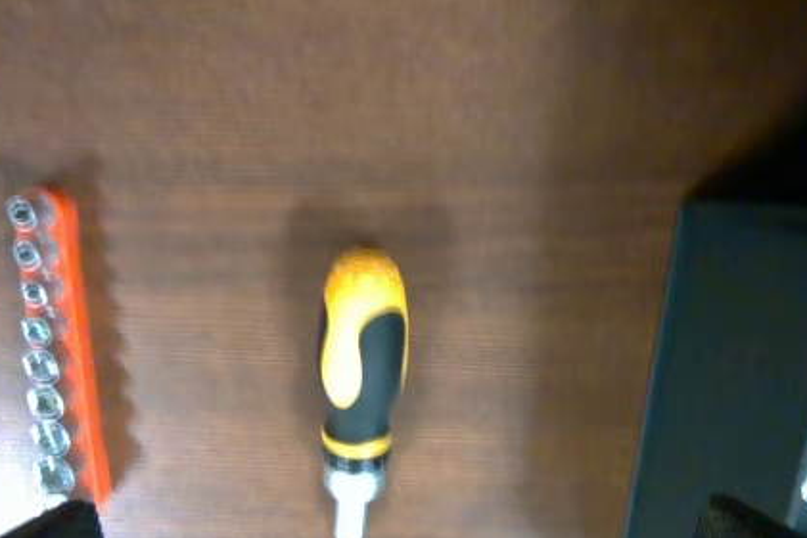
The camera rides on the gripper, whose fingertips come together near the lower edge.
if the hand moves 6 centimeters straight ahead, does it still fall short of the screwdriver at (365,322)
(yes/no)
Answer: yes
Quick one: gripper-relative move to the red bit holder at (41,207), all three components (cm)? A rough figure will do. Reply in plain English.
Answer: 12 centimeters to the left, 1 centimeter up and 12 centimeters forward, relative to the hand.
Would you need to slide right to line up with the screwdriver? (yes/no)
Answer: no
